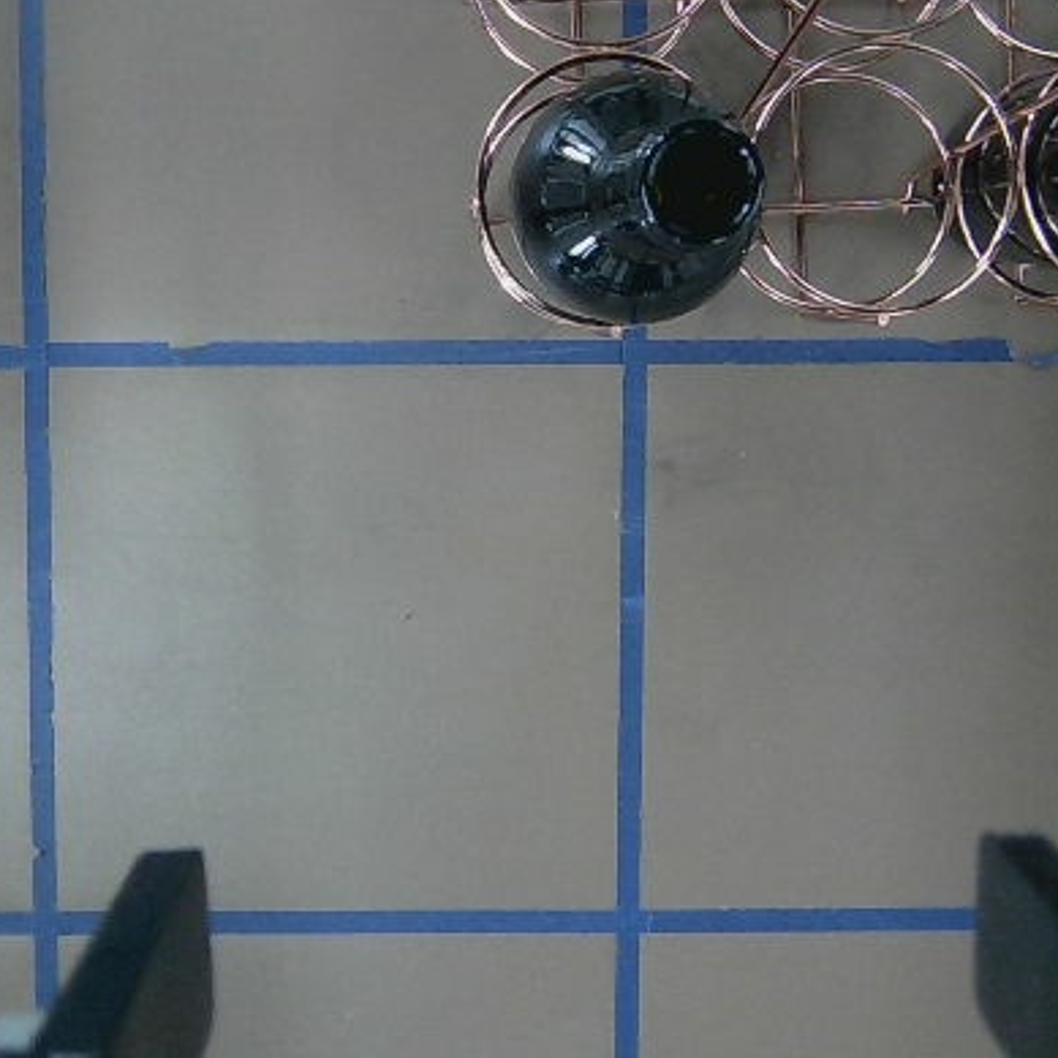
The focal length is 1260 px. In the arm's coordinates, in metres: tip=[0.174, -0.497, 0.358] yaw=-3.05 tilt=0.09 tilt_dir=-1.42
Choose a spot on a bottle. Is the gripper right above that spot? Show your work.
Bottle: at (637, 180)
Where the gripper would land: (528, 544)
Offset right in the image ≈ 0.019 m
Offset up in the image ≈ 0.105 m
Image right, in the arm's axes = (cos(yaw), sin(yaw)) = (cos(-3.05), sin(-3.05)) = (-0.996, -0.091)
Image up, in the arm's axes = (-sin(yaw), cos(yaw)) = (0.091, -0.996)
Move = offset right × image right + offset up × image up = 0.019 × (-0.996, -0.091) + 0.105 × (0.091, -0.996) = (-0.009, -0.106) m
New position = tip + move = (0.174, -0.497) + (-0.009, -0.106) = (0.165, -0.603) m
Distance to move = √((-0.009)² + (-0.106)²) = 0.106 m
Lined up (within 0.02 m)? 0.106 ≥ 0.02, so no
